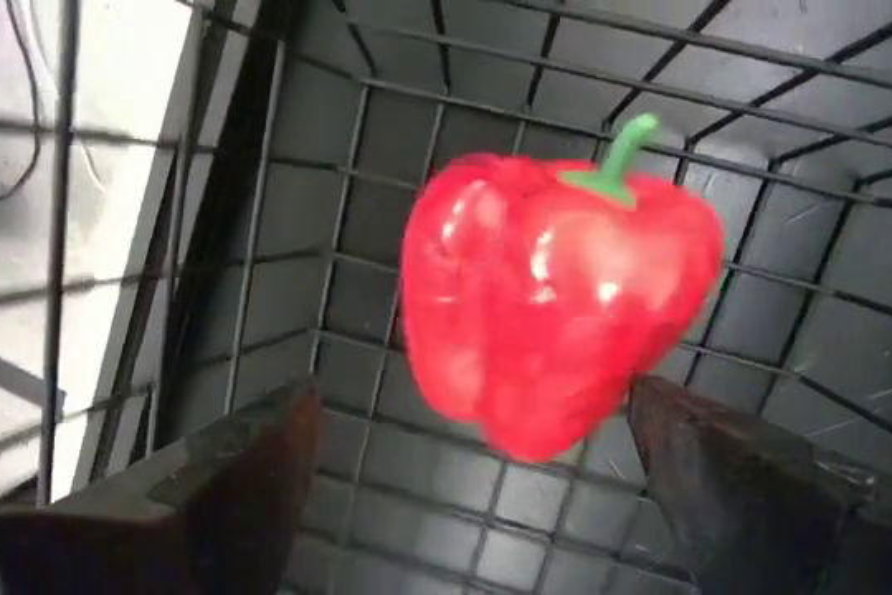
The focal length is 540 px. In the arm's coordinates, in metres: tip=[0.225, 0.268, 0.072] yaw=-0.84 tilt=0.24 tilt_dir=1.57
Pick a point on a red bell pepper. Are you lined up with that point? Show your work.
Red bell pepper: pixel (557, 281)
Spot straight below the gripper: (482, 380)
Offset right in the image ≈ 0.015 m
Offset up in the image ≈ 0.024 m
Image right, in the arm's axes = (cos(yaw), sin(yaw)) = (cos(-0.84), sin(-0.84)) = (0.667, -0.745)
Image up, in the arm's axes = (-sin(yaw), cos(yaw)) = (0.745, 0.667)
Move = offset right · image right + offset up · image up = 0.015 · (0.667, -0.745) + 0.024 · (0.745, 0.667) = (0.028, 0.005) m
New position = tip + move = (0.225, 0.268) + (0.028, 0.005) = (0.253, 0.273) m
Distance to move = √(0.028² + 0.005²) = 0.028 m
Lined up (within 0.02 m)? 0.028 ≥ 0.02, so no
